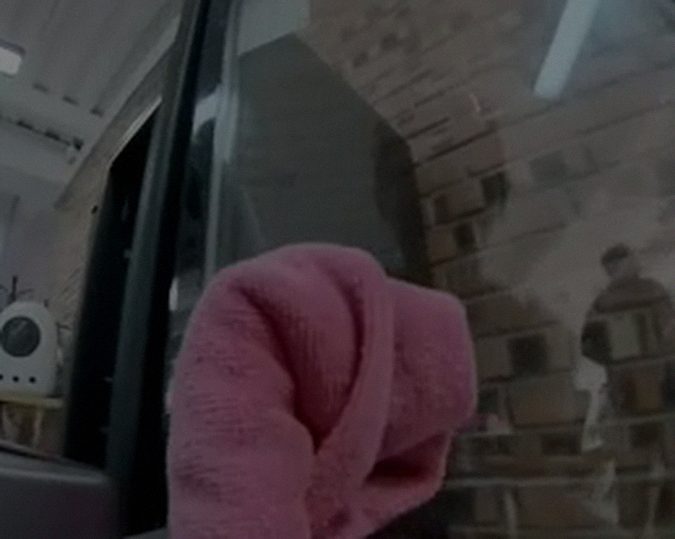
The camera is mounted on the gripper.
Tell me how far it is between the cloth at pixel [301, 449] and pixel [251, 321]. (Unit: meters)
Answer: 0.029 metres.
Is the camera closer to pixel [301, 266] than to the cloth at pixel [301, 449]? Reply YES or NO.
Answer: NO.
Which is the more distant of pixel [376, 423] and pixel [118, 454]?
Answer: Pixel [118, 454].
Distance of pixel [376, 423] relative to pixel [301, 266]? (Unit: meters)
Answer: 0.041 metres.
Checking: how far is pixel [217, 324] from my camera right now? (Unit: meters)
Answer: 0.082 metres.
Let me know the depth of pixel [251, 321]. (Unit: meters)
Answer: 0.083 metres.
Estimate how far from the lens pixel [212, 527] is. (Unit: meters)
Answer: 0.063 metres.
